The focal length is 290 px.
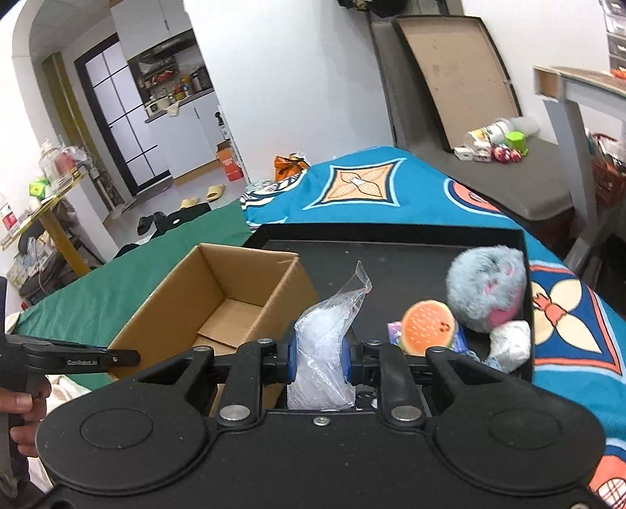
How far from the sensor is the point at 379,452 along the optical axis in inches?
1.77

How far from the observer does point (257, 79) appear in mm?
1286

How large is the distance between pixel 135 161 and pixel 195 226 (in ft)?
9.414

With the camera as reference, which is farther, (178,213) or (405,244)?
(178,213)

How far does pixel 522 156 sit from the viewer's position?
57.2 centimetres

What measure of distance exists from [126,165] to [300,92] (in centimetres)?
245.9

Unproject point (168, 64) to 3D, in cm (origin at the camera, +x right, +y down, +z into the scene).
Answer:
(-154.4, -194.6, 215.9)

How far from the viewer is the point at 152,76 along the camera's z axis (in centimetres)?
216.5

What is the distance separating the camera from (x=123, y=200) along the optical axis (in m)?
2.734

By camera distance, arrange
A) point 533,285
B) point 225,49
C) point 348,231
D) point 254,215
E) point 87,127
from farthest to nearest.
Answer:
point 87,127
point 225,49
point 254,215
point 348,231
point 533,285

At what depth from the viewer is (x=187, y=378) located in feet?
0.226

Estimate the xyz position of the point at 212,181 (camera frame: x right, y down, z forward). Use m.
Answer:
(-0.926, -0.644, 2.293)

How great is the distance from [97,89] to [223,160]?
2002mm

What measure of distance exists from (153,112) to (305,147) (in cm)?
171.4

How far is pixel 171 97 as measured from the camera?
2.224 m

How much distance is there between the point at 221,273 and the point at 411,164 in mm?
439

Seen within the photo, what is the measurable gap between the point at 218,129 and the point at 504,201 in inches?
99.22

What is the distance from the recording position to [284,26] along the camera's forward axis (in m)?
1.139

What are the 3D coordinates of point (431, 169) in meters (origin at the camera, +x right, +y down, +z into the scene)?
(0.219, -0.175, 0.537)

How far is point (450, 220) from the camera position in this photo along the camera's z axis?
0.404 meters

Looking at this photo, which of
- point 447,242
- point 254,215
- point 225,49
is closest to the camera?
point 447,242
